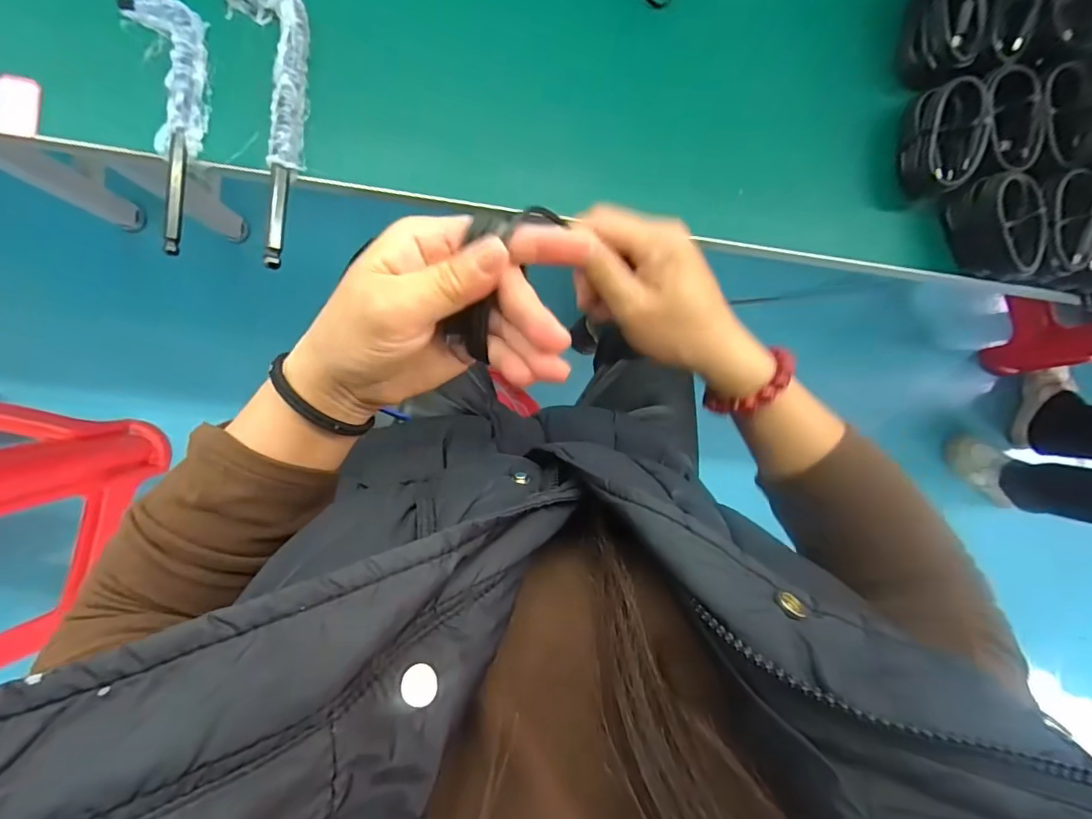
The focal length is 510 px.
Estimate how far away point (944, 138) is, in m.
0.35
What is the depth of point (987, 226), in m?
0.36
